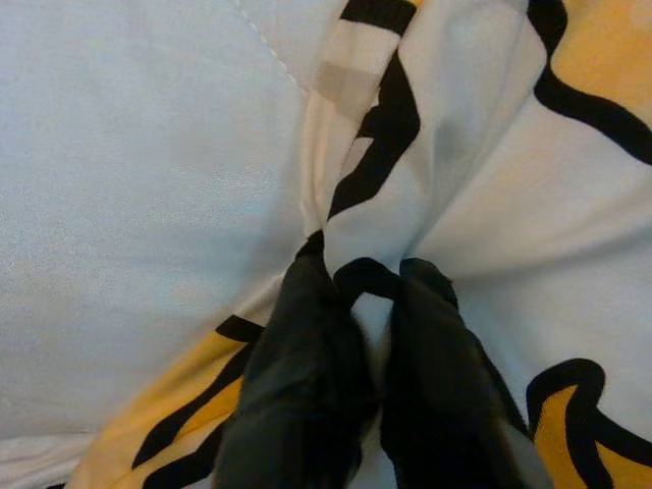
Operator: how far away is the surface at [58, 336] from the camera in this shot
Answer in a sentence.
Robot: The surface at [58, 336] sits about 4.2 inches away.
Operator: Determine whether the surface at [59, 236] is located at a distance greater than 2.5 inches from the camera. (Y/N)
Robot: Y
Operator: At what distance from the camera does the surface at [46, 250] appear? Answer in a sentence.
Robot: I'd say 4.0 inches.
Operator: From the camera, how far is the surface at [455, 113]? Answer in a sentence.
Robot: It's roughly 2.9 inches from the lens.
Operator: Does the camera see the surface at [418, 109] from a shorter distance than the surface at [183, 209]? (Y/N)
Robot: Y
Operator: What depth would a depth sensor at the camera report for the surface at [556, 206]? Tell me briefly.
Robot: Somewhere near 3.4 inches.
